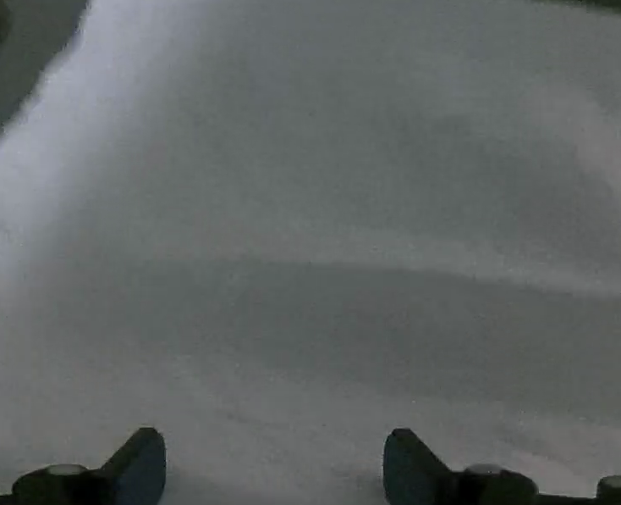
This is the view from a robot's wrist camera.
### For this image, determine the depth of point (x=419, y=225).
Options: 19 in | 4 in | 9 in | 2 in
9 in

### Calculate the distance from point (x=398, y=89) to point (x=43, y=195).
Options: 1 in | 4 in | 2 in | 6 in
6 in

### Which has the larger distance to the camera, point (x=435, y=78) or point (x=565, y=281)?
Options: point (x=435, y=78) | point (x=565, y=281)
point (x=435, y=78)

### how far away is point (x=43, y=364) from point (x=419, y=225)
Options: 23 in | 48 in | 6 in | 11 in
6 in

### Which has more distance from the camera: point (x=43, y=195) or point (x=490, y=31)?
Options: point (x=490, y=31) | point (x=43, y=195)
point (x=490, y=31)

